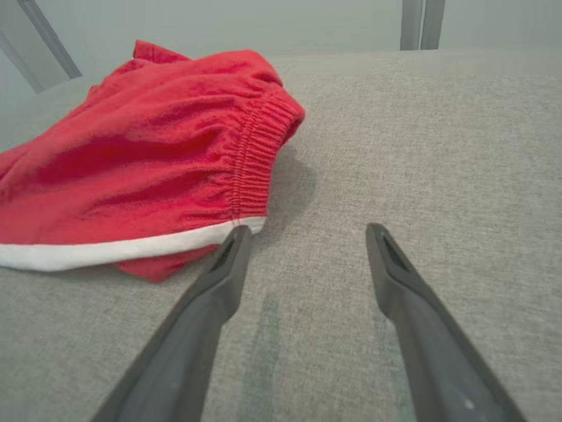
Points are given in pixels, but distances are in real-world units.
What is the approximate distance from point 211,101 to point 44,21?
3.485 feet

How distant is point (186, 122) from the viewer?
142 mm

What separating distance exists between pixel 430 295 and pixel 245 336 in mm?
80

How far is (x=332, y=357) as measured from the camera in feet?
0.365

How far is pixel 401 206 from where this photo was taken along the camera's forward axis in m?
0.147

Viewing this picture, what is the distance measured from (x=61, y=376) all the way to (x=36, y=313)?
0.046m

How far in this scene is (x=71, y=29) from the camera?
81.1cm

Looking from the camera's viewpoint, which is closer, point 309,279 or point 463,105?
point 309,279

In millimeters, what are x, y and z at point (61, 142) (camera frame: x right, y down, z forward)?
(-121, -38, 162)

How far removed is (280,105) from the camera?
137 mm

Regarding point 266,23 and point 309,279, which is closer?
point 309,279

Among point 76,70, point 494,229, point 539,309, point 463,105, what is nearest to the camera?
point 539,309

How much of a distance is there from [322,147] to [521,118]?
131 millimetres

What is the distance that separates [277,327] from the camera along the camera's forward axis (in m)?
0.123

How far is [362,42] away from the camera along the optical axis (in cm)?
58.4

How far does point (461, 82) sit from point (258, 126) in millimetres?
189

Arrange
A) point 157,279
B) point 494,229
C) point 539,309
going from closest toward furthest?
1. point 539,309
2. point 494,229
3. point 157,279

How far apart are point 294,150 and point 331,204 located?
0.057 metres

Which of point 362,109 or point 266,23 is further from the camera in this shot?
point 266,23

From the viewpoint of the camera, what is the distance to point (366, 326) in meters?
0.115

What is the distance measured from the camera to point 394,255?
0.090 metres

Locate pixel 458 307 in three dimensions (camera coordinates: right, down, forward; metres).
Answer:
(0.071, 0.039, 0.111)

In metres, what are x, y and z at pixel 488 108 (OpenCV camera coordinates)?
(0.143, -0.071, 0.189)
